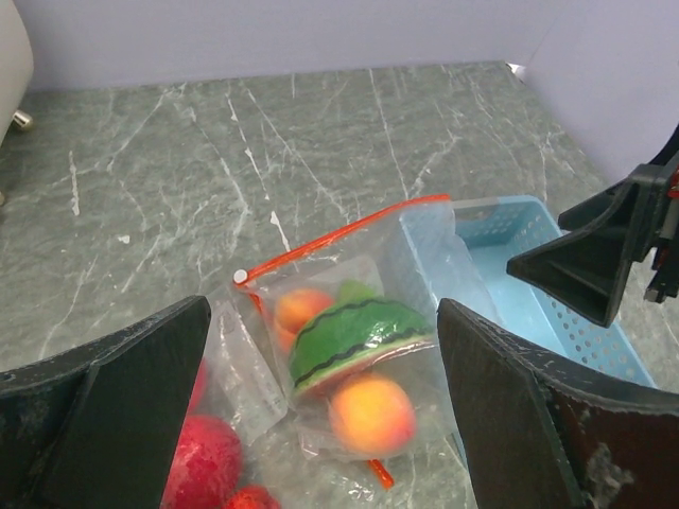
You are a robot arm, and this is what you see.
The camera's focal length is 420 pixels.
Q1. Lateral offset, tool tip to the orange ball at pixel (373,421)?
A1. right: 1 inch

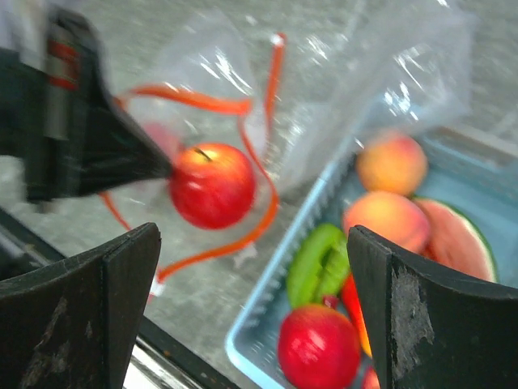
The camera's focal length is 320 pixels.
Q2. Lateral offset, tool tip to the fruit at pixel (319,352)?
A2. right: 2 inches

